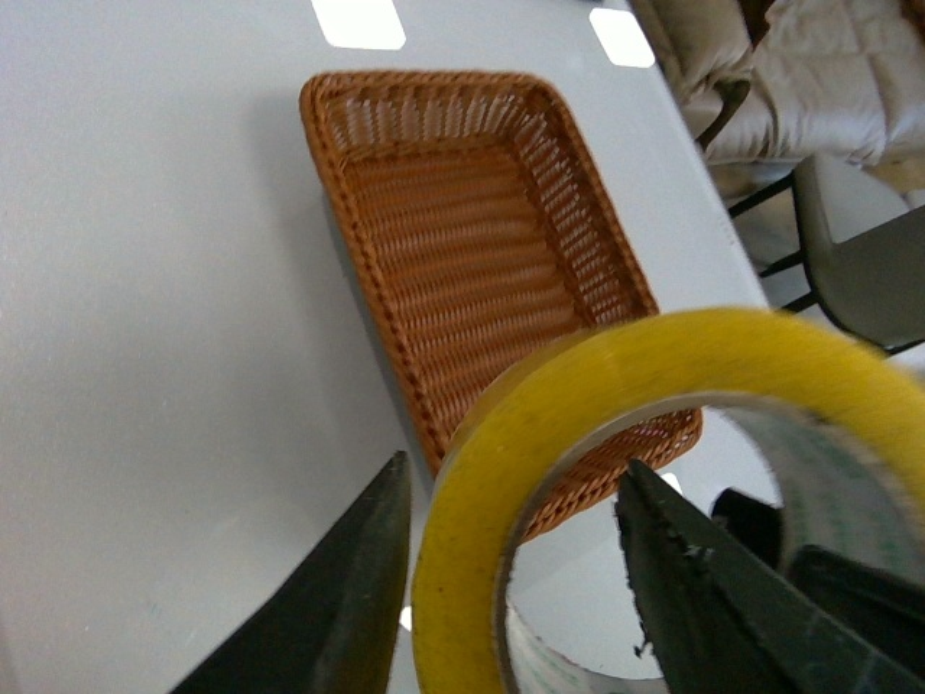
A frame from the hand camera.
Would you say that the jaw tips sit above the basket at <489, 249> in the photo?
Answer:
no
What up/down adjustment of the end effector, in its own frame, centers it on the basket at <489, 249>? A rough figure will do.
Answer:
10 centimeters down
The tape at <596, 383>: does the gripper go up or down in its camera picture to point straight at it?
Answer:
up
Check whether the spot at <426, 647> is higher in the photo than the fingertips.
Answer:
no
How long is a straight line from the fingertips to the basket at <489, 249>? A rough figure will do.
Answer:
40 centimeters
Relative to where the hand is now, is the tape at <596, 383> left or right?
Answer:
right
